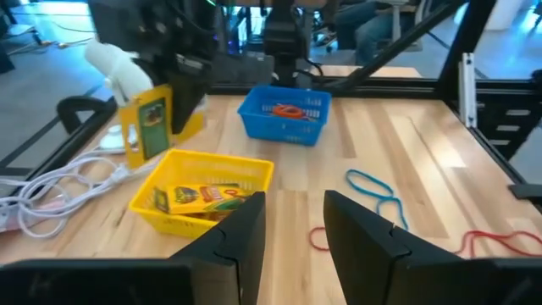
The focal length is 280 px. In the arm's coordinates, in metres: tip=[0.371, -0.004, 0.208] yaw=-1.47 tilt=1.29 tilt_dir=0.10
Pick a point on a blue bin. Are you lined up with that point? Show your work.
Blue bin: pixel (269, 127)
Going straight down, the gripper lands: below the picture
Error right in the picture ≈ -0.020 m
Error up in the picture ≈ 0.340 m
Picture right, in the arm's axes = (cos(yaw), sin(yaw)) = (cos(-1.47), sin(-1.47)) = (0.101, -0.995)
Picture up, in the arm's axes = (-sin(yaw), cos(yaw)) = (0.995, 0.101)
Move = error right × picture right + error up × picture up = -0.020 × (0.101, -0.995) + 0.340 × (0.995, 0.101) = (0.336, 0.054) m
Goal = tip + move = (0.371, -0.004) + (0.336, 0.054) = (0.707, 0.050) m
Length of the move = √(0.336² + 0.054²) = 0.340 m
Lined up (within 0.02 m)? 0.340 ≥ 0.02, so no
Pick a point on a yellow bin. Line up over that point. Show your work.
Yellow bin: pixel (187, 168)
Going straight down, the gripper lands: below the picture
Error right in the picture ≈ -0.137 m
Error up in the picture ≈ 0.233 m
Picture right, in the arm's axes = (cos(yaw), sin(yaw)) = (cos(-1.47), sin(-1.47)) = (0.101, -0.995)
Picture up, in the arm's axes = (-sin(yaw), cos(yaw)) = (0.995, 0.101)
Move = error right × picture right + error up × picture up = -0.137 × (0.101, -0.995) + 0.233 × (0.995, 0.101) = (0.218, 0.160) m
Goal = tip + move = (0.371, -0.004) + (0.218, 0.160) = (0.589, 0.156) m
Length of the move = √(0.218² + 0.160²) = 0.270 m
Lined up before the move (within 0.02 m)? 0.270 ≥ 0.02, so no
